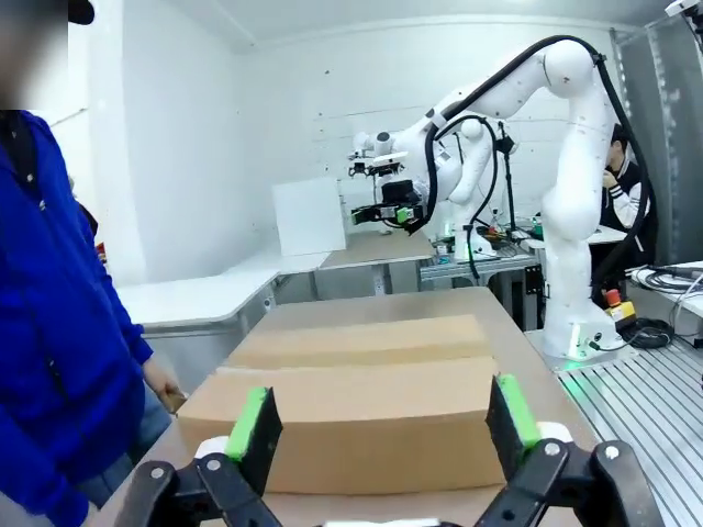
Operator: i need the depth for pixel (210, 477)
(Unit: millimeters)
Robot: The camera is 89mm from pixel (210, 477).
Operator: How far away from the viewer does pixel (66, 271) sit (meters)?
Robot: Estimated at 0.478m.
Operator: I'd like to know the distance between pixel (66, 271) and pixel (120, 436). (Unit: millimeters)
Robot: The distance is about 281mm.
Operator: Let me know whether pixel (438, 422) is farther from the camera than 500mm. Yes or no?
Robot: no
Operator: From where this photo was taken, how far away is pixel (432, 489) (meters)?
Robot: I'd say 0.359m.
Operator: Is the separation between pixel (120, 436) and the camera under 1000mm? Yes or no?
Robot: yes
